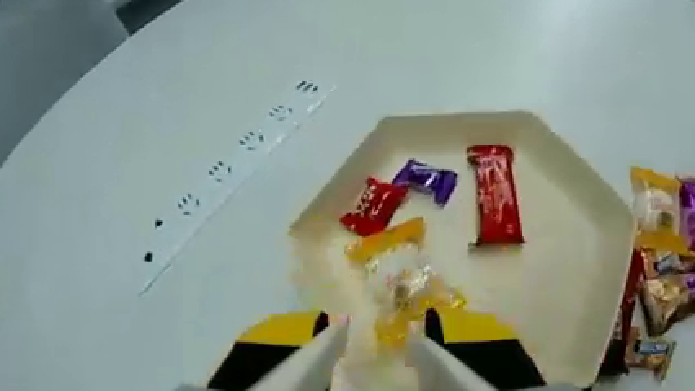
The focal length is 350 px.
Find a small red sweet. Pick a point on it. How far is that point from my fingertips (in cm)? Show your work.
Where the fingertips would meet: pixel (365, 292), depth ≈ 12.4 cm
Small red sweet: pixel (371, 215), depth ≈ 22.0 cm
Forward = object depth - fingertip depth = 22.0 - 12.4 = 9.6 cm
Right of the fingertips ≈ 0.2 cm
Down from the fingertips ≈ -1.4 cm
Straight-line distance = √(forward² + right² + down²) = √(9.6² + 0.2² + (-1.4)²) = 9.7 cm
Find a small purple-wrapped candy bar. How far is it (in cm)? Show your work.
Location: (418, 175)
Opposite edges: (402, 167), (452, 191)
Size in the image = √((452 - 402)² + (191 - 167)²) = 55 px
True size ≈ 4.0 cm
Distance from the camera = focal length · true size / size in the image = 350 · 4.0 / 55 = 25.5 cm
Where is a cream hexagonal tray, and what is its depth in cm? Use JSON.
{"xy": [555, 287], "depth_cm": 17.7}
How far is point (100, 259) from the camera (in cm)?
23.7
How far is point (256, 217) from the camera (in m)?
0.25
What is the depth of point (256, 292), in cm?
20.8
